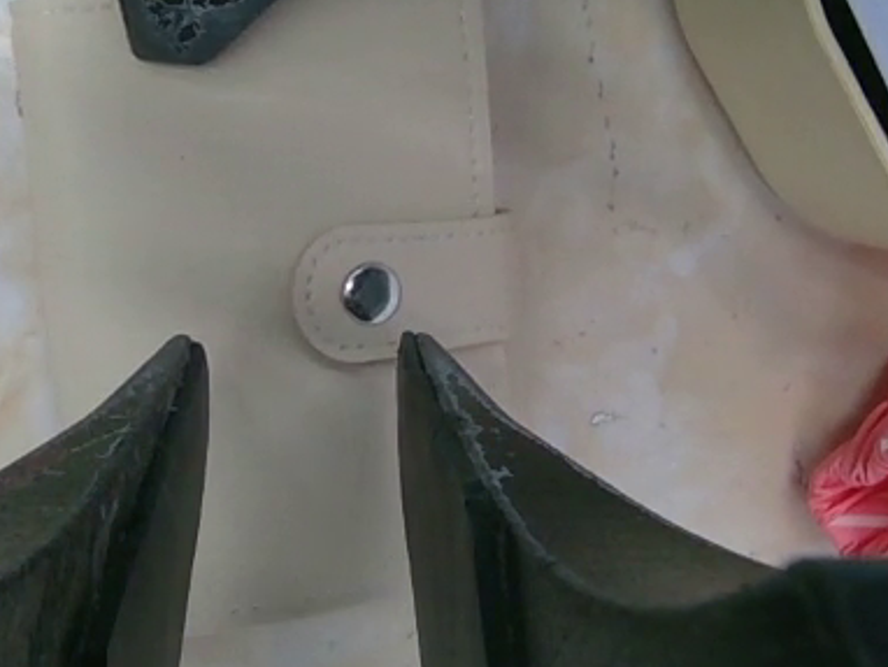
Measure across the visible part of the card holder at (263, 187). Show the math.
Physical size ≈ 8.2 cm
Opposite edges: (44, 324), (514, 276)
Apparent size = √((514 - 44)² + (324 - 276)²) = 472 px
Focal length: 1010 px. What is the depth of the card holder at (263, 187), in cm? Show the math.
Depth = focal length × physical size / apparent size = 1010 × 8.2 / 472 = 17.5 cm
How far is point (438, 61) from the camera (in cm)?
17.1
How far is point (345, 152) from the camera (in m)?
0.168
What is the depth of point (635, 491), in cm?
20.8
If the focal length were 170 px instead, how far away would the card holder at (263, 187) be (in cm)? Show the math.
Depth = focal length × physical size / apparent size = 170 × 8.2 / 472 = 3.0 cm
